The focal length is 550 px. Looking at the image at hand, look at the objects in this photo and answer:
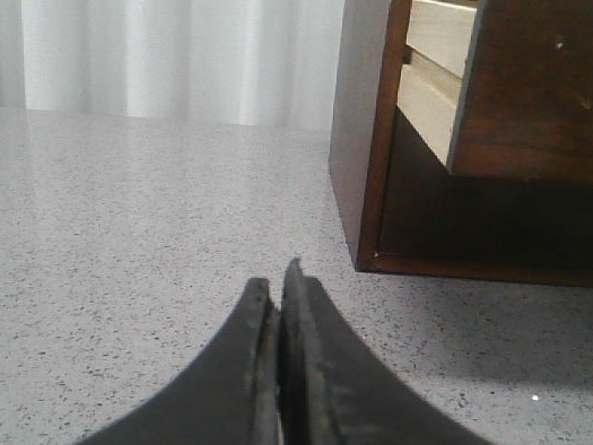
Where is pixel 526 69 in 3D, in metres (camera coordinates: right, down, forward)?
(0.083, -0.055, 0.199)

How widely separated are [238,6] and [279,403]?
0.702 meters

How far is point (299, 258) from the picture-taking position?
39.5 cm

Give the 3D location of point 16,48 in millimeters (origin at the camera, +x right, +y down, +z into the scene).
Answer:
(-379, -236, 735)

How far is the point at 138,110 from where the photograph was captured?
0.779 meters

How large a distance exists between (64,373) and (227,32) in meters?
0.578

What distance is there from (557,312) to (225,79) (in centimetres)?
55.2

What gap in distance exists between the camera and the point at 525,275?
382mm

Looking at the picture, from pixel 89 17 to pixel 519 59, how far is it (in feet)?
2.186

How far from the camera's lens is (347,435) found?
0.207 ft

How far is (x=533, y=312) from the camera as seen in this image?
0.349m

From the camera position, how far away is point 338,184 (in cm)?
50.6

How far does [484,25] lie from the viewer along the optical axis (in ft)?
0.636

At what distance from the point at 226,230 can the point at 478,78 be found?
0.870 feet

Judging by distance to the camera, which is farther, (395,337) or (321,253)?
(321,253)

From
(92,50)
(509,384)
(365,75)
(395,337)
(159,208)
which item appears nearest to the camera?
(509,384)

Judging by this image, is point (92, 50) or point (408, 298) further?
point (92, 50)

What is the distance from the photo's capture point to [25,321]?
0.973 feet

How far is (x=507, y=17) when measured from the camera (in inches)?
7.58

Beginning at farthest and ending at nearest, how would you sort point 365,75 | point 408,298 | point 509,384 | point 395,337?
point 365,75 > point 408,298 > point 395,337 > point 509,384

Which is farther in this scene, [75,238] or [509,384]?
[75,238]

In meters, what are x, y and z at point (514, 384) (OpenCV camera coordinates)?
(0.107, 0.079, 0.281)

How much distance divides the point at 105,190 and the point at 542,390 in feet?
1.243
